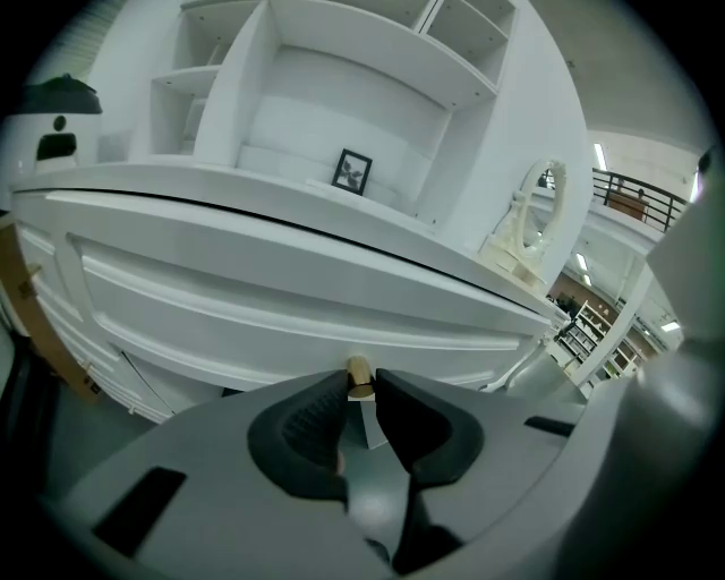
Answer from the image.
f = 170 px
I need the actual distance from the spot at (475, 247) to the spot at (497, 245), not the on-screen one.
approx. 12.4 centimetres
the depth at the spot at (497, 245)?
approx. 76.6 centimetres
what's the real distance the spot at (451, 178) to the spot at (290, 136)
approx. 57.6 centimetres
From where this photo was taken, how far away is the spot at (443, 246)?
approx. 10.5 centimetres
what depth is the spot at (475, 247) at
approx. 85.1 centimetres
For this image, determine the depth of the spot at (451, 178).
approx. 48.7 centimetres
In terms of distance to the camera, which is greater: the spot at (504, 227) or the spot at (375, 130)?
the spot at (504, 227)
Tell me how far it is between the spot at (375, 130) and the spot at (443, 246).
approx. 68.2 centimetres
